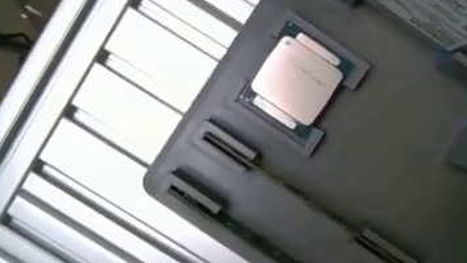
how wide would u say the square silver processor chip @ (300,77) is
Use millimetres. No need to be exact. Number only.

42

